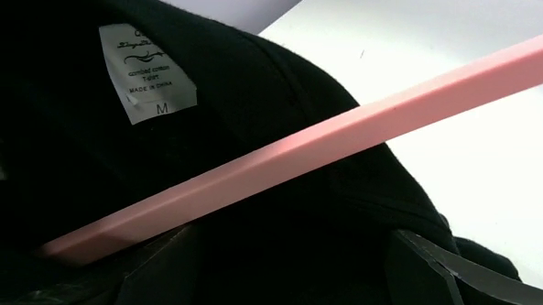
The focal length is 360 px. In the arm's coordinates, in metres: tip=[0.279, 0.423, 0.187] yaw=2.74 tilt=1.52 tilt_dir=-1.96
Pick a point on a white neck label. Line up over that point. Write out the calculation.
White neck label: at (141, 96)
Where the gripper would land: (290, 230)
Offset right in the picture: about -0.050 m
Offset up in the picture: about 0.043 m
Picture right, in the arm's axes = (cos(yaw), sin(yaw)) = (cos(2.74), sin(2.74)) = (-0.920, 0.391)
Picture up, in the arm's axes = (-sin(yaw), cos(yaw)) = (-0.391, -0.920)
Move = offset right * picture right + offset up * picture up = -0.050 * (-0.920, 0.391) + 0.043 * (-0.391, -0.920) = (0.029, -0.059) m
Goal = tip + move = (0.279, 0.423) + (0.029, -0.059) = (0.308, 0.364) m
Length of the move = sqrt(0.029^2 + (-0.059)^2) = 0.066 m
Lined up before the move (within 0.02 m)? 0.066 >= 0.02, so no
